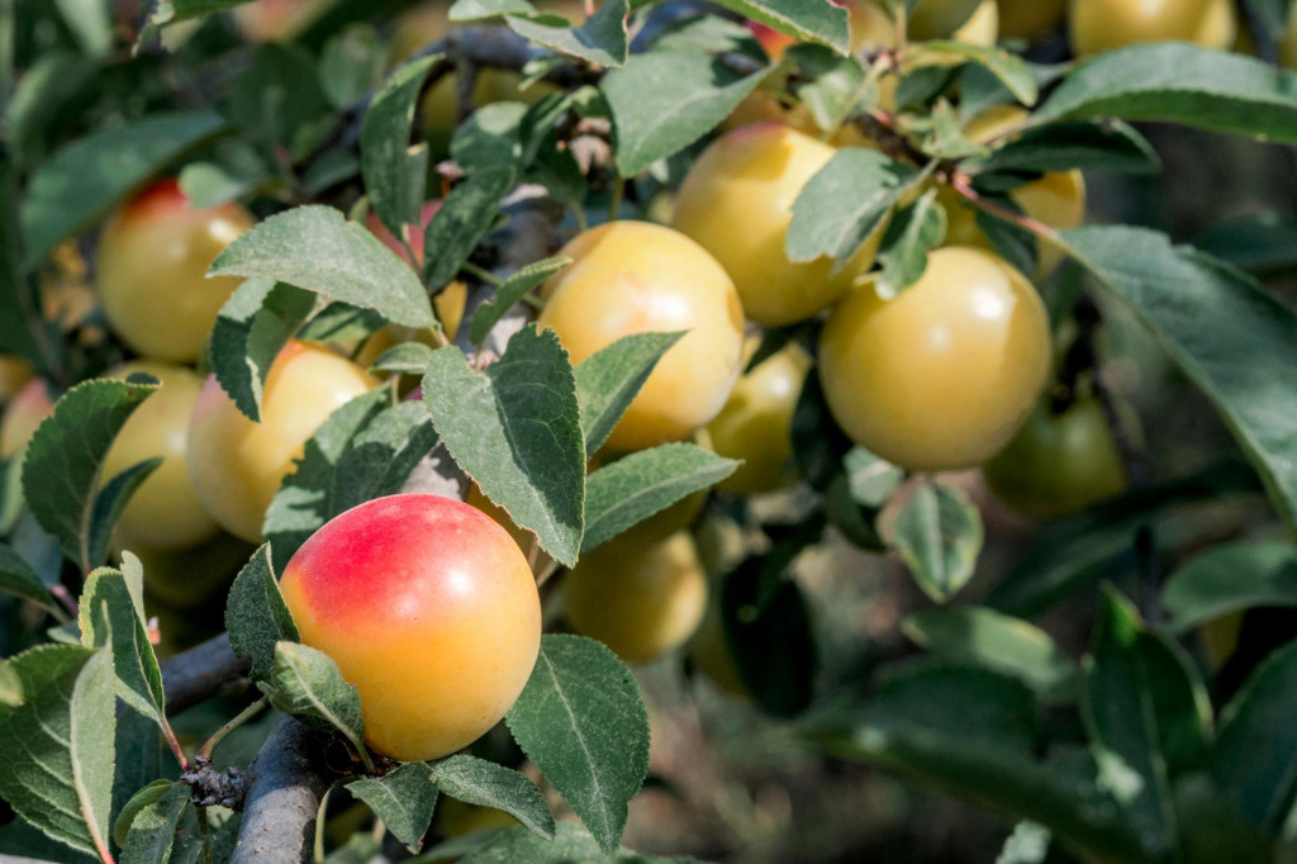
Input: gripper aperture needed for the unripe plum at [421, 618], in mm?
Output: 35 millimeters
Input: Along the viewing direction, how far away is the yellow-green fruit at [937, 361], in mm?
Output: 295 millimeters
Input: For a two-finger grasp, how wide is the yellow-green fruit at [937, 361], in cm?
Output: 3.7 centimeters
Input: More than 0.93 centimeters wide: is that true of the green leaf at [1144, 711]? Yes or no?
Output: Yes
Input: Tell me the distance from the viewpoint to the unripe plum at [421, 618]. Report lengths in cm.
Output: 22.5 centimeters
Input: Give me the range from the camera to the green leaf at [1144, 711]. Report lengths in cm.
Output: 30.1 centimeters
